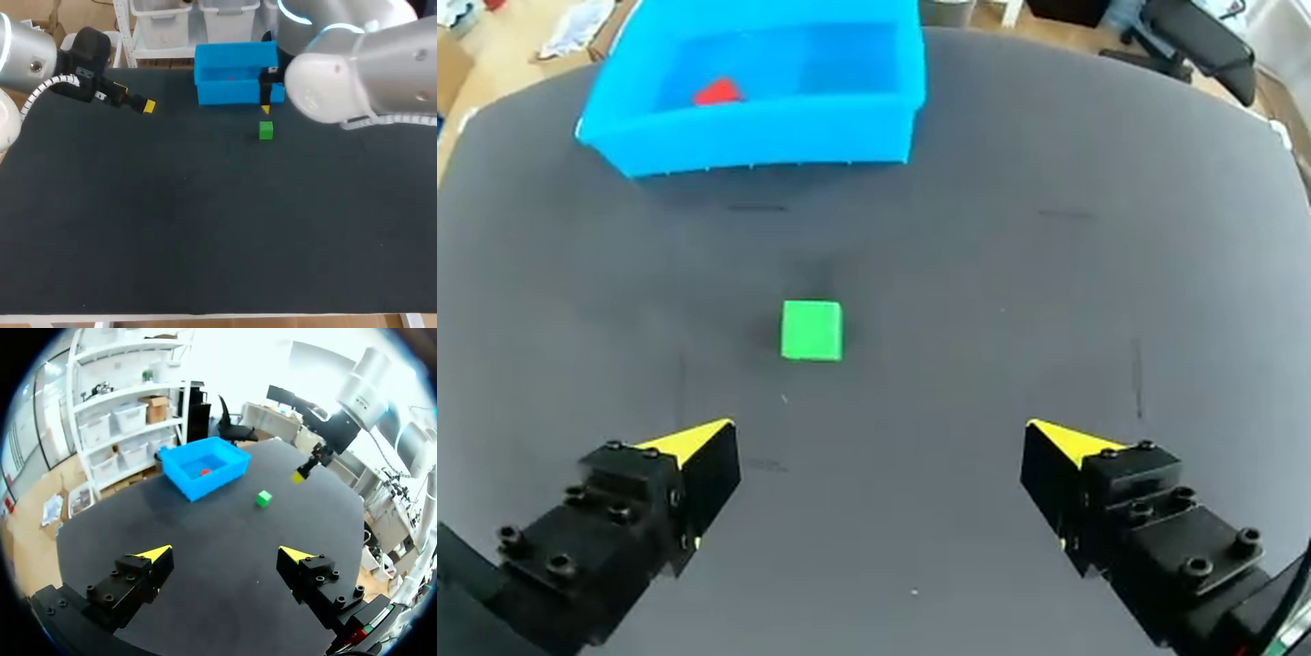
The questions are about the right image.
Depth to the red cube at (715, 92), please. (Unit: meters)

0.224 m or so.

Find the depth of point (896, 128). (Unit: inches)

Estimated at 8.1 in.

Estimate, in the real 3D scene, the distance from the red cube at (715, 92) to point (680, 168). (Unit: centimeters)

approx 5.9 cm

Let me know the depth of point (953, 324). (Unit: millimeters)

Roughly 231 mm from the viewpoint.

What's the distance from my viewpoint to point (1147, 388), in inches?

Close to 8.7 in.

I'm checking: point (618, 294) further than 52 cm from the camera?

nope

